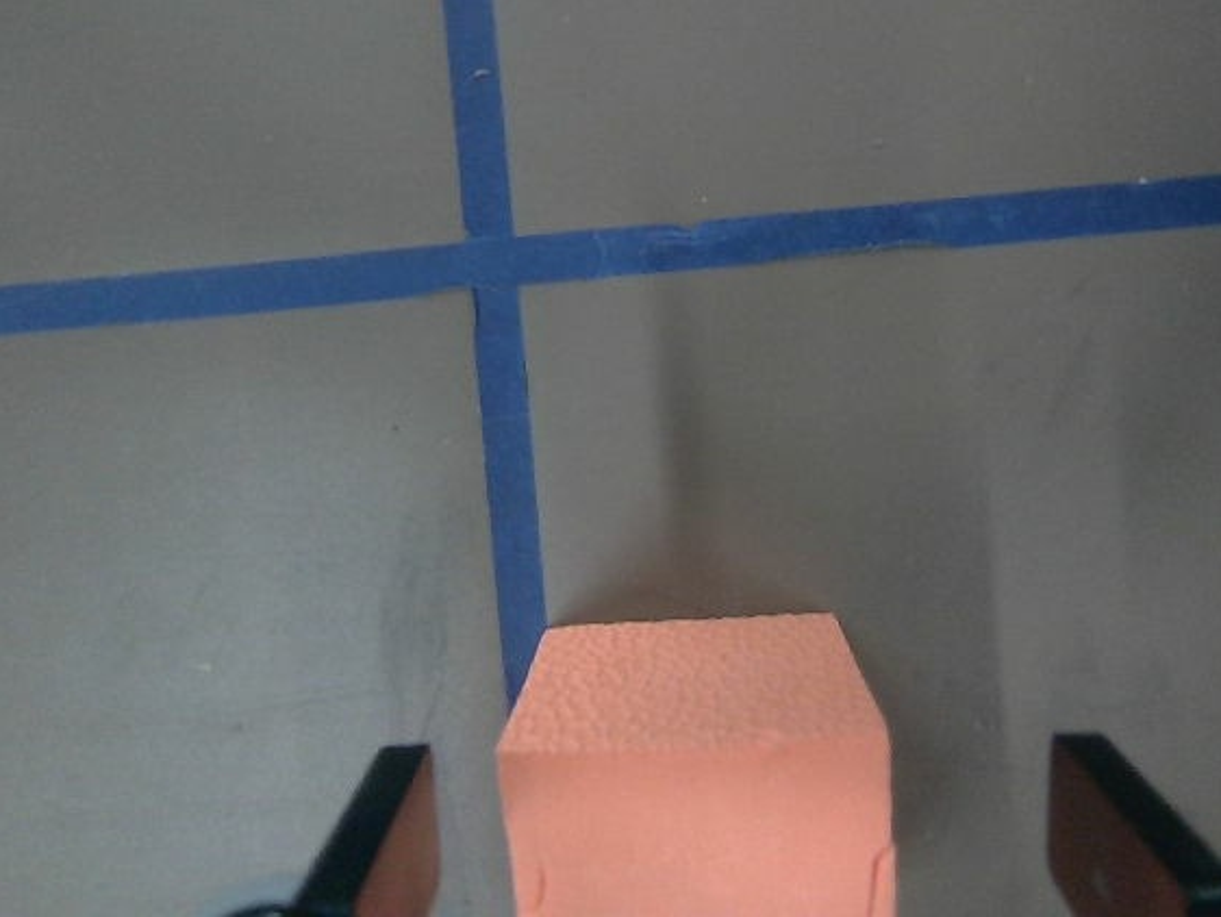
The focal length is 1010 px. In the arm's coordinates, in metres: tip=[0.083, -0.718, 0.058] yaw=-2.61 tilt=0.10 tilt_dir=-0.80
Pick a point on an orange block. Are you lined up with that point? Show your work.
Orange block: at (691, 765)
Going straight down, the gripper lands at: (735, 762)
Offset right in the image ≈ -0.007 m
Offset up in the image ≈ 0.002 m
Image right, in the arm's axes = (cos(yaw), sin(yaw)) = (cos(-2.61), sin(-2.61)) = (-0.862, -0.507)
Image up, in the arm's axes = (-sin(yaw), cos(yaw)) = (0.507, -0.862)
Move = offset right × image right + offset up × image up = -0.007 × (-0.862, -0.507) + 0.002 × (0.507, -0.862) = (0.007, 0.002) m
Goal = tip + move = (0.083, -0.718) + (0.007, 0.002) = (0.090, -0.716) m
Length of the move = √(0.007² + 0.002²) = 0.007 m
Lined up (within 0.02 m)? 0.007 < 0.02, so yes
